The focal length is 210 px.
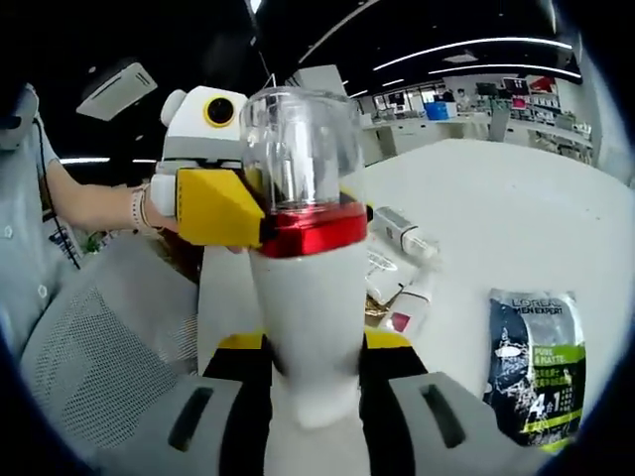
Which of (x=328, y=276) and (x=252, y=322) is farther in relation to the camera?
(x=252, y=322)

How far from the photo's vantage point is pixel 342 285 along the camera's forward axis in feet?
0.214

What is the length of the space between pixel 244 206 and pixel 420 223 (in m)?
0.281

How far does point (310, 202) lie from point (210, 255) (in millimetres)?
432

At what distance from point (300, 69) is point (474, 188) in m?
4.697

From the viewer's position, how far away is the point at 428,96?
13.101 ft

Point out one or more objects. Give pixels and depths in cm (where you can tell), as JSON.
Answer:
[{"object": "red-marked tube", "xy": [409, 309], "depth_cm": 13.7}, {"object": "small tube", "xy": [405, 232], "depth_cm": 22.9}, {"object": "dark sachet", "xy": [531, 347]}, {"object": "pump bottle", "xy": [308, 297], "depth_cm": 6.3}, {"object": "white desk", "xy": [496, 228]}]

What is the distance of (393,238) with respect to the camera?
25.4 centimetres

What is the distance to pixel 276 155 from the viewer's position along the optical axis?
60mm

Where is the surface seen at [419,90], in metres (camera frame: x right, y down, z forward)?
(2.735, -3.885, 4.010)

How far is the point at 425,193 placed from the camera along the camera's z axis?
359 millimetres

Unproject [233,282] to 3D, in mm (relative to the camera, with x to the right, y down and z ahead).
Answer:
(-126, 69, 300)

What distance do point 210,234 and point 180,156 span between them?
0.331 feet

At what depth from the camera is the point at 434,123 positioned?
74.58 inches

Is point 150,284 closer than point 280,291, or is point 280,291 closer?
point 280,291

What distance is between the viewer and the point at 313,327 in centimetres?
6.6

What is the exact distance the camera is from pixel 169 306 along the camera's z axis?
0.237 m

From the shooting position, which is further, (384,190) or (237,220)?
(384,190)
